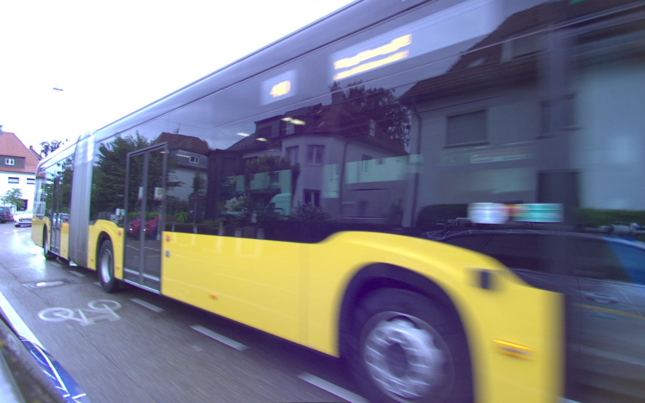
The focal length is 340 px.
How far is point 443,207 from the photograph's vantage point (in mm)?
2024

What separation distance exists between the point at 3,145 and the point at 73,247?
56119 mm

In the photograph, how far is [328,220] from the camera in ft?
8.82

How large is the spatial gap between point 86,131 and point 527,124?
8.62 metres

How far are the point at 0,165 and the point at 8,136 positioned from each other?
18.4 ft

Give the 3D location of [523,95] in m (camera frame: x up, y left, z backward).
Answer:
(0.54, -1.11, -1.80)

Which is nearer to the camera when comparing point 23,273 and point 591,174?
point 591,174

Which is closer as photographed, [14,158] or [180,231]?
[180,231]

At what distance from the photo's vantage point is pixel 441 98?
202 cm

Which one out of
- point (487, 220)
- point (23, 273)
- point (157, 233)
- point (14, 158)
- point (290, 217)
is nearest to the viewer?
point (487, 220)

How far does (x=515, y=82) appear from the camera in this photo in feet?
5.87

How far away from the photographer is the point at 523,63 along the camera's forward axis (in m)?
1.77

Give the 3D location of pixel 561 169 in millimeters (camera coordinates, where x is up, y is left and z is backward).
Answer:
(284, -2293, -3153)

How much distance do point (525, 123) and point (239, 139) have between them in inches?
153

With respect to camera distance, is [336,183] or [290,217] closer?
[336,183]

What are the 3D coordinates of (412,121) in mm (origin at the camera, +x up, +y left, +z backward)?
(956, -1171, -4153)

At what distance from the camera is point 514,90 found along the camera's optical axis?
1789mm

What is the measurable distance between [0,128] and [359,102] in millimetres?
64757

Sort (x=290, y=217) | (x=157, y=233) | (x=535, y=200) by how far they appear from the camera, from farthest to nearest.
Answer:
(x=157, y=233)
(x=290, y=217)
(x=535, y=200)

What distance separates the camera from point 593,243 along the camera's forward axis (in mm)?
1608

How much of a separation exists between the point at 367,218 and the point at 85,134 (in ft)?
25.2

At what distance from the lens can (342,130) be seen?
4.79 m

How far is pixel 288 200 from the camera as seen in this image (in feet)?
9.36
